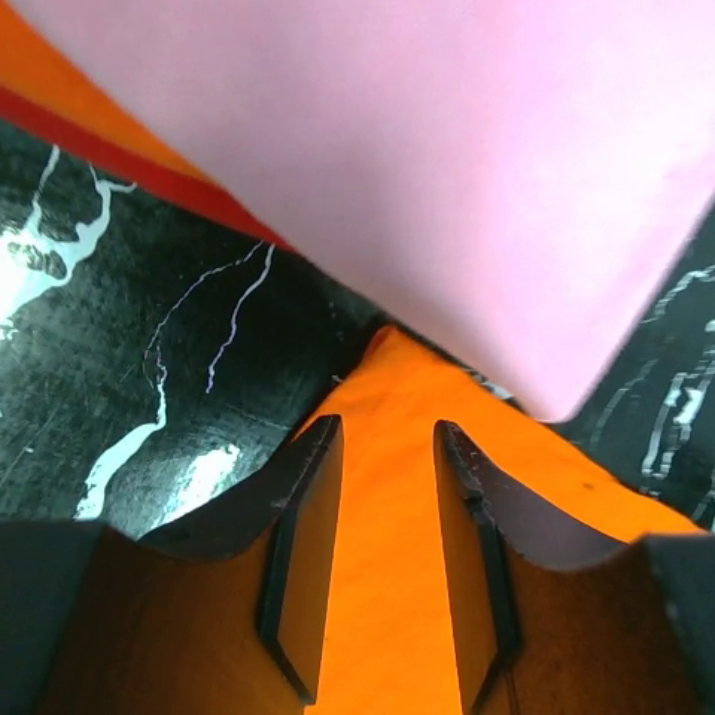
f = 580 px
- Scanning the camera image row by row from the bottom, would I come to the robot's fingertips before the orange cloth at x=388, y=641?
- no
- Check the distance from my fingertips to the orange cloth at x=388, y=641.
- approx 0.096 meters
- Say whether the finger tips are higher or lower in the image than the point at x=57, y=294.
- lower
